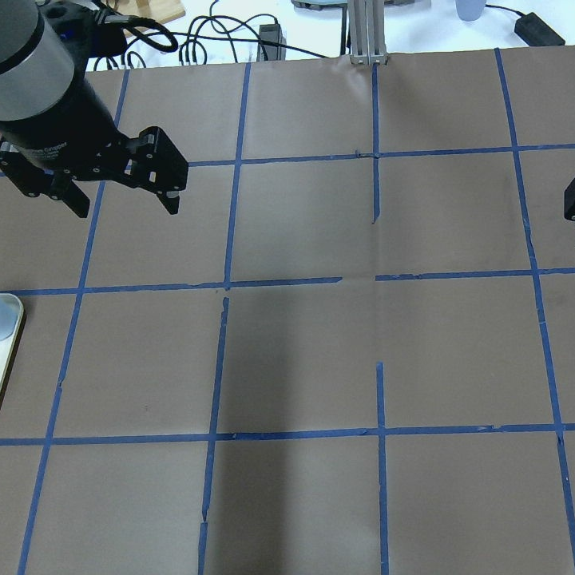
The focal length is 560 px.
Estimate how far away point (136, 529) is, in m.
0.748
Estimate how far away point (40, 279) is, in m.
0.913
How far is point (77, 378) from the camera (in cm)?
83.8
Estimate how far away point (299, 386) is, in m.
0.818
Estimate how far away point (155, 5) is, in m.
1.273
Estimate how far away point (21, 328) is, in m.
0.878
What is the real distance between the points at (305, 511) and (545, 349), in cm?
41.0
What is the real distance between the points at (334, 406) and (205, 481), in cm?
20.3
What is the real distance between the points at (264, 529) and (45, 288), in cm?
52.8
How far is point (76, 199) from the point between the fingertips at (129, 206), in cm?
4.8
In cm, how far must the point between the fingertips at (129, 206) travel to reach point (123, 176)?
8.3
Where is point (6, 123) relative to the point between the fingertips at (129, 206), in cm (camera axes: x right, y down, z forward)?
-2.3, -3.7, -15.5
